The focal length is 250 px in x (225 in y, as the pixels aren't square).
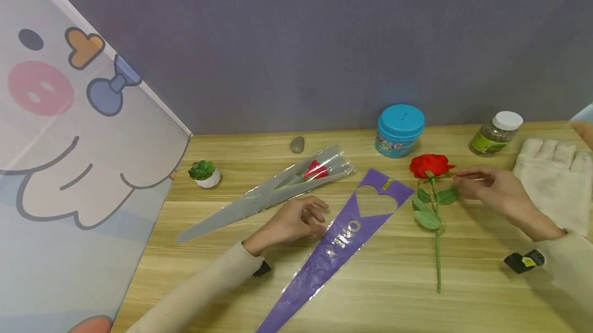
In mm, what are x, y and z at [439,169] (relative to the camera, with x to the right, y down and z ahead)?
(315, 8, 556)

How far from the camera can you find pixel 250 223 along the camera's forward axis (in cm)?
57.1

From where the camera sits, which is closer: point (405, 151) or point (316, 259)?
point (316, 259)

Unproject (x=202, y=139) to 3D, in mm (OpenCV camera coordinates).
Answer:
(-287, -91, 750)

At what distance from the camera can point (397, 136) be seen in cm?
55.8

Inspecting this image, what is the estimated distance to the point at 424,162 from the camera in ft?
1.797

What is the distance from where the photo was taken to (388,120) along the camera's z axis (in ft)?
1.803

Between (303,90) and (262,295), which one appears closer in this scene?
(262,295)

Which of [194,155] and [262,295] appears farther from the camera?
[194,155]

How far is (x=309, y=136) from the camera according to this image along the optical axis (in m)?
0.695

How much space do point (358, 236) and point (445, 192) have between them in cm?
21.6

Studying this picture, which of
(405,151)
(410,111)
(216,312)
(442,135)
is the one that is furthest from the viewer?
(442,135)

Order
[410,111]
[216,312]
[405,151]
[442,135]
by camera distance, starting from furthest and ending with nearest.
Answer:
[442,135] → [405,151] → [410,111] → [216,312]

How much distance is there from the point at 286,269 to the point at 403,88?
472 mm

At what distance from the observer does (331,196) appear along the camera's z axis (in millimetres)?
576

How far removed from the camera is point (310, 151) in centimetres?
66.4

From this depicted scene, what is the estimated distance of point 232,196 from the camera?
61.3 cm

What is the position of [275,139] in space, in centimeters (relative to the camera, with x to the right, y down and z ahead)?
(-5.9, -8.6, 70.8)

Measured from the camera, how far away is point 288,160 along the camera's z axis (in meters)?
0.652

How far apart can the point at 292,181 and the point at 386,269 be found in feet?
0.913

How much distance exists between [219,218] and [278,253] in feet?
0.539

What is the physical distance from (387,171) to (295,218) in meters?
0.275

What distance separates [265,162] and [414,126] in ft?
1.210
